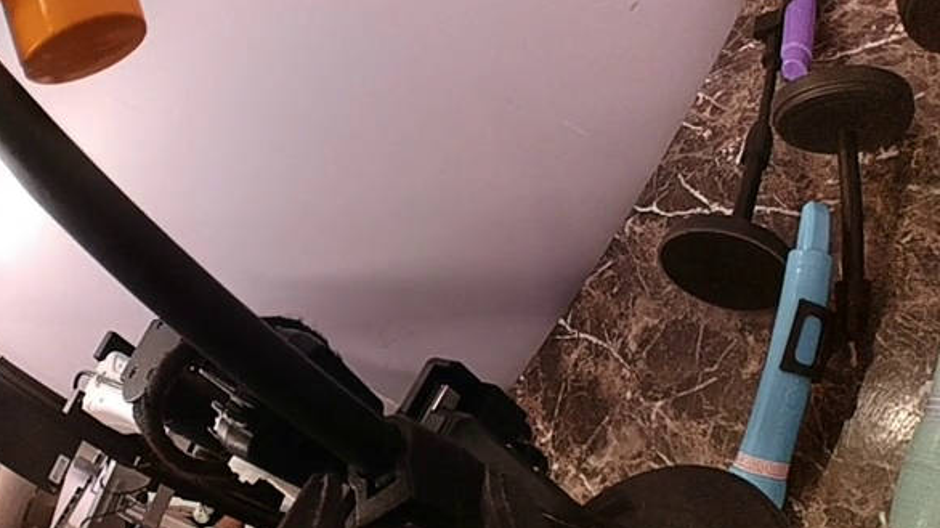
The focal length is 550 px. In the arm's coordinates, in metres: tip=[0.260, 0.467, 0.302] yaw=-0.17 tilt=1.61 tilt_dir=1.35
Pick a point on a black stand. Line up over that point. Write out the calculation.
Black stand: at (841, 111)
Going straight down, the gripper lands at: (414, 496)
Error right in the picture ≈ 0.193 m
Error up in the picture ≈ 0.223 m
Picture right, in the arm's axes = (cos(yaw), sin(yaw)) = (cos(-0.17), sin(-0.17)) = (0.986, -0.169)
Picture up, in the arm's axes = (-sin(yaw), cos(yaw)) = (0.169, 0.986)
Move = error right × picture right + error up × picture up = 0.193 × (0.986, -0.169) + 0.223 × (0.169, 0.986) = (0.228, 0.187) m
New position = tip + move = (0.260, 0.467) + (0.228, 0.187) = (0.488, 0.654) m
Distance to move = √(0.228² + 0.187²) = 0.295 m
Lined up before moving (within 0.02 m)? 0.295 ≥ 0.02, so no
